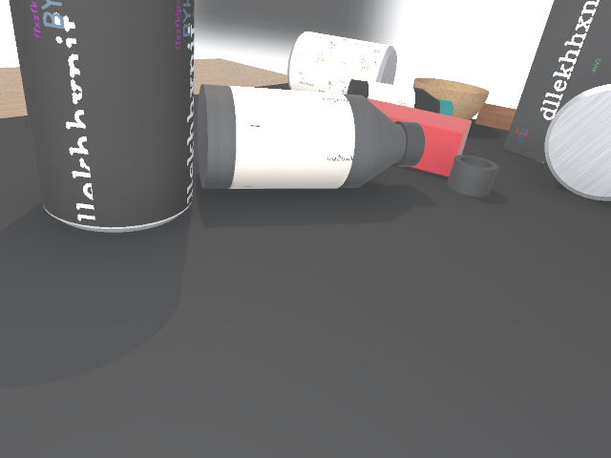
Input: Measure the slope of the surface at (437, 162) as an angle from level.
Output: 90°
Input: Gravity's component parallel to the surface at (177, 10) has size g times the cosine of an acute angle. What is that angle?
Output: 0°
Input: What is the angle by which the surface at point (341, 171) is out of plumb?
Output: 18°
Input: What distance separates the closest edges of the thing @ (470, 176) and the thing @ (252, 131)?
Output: 36 mm
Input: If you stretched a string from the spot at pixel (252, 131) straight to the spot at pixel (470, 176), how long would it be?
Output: 162 mm
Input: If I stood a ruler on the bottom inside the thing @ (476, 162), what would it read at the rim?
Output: 16 mm
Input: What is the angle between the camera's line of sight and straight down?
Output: 62°
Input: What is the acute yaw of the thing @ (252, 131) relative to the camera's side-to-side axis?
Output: 17°
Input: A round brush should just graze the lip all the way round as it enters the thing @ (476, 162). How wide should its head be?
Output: 22 mm
